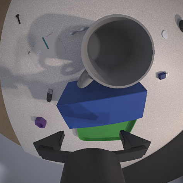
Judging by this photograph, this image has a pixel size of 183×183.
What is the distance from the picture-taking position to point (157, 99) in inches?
9.15

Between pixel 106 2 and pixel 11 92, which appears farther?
pixel 11 92

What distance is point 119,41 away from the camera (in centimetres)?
15.5

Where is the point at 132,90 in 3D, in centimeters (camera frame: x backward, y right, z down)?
(-12.8, 6.0, -0.1)

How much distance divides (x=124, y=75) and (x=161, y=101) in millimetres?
210

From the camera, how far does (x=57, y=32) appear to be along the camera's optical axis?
150mm

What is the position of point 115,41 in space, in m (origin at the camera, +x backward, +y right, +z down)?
(-0.157, 0.046, -0.096)

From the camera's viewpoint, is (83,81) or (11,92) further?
(11,92)

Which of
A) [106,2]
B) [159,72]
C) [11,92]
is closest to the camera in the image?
[106,2]

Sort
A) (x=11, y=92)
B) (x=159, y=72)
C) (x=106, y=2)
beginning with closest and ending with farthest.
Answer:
(x=106, y=2) < (x=159, y=72) < (x=11, y=92)

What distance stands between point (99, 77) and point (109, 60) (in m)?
0.09

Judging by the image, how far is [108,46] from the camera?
0.16 meters

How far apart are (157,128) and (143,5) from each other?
17.48 inches

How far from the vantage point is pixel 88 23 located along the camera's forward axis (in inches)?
5.63

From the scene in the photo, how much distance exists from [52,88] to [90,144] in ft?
0.97

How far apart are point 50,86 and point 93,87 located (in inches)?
4.65

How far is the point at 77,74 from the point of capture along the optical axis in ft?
0.65

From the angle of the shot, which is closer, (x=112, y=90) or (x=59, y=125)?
(x=112, y=90)

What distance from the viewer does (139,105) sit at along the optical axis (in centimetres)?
13.3

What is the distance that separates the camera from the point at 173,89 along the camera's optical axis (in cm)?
21.2

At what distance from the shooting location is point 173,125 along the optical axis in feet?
1.04

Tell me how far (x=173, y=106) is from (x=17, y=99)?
570 mm

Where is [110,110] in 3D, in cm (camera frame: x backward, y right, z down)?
(-13.8, 2.8, 3.0)
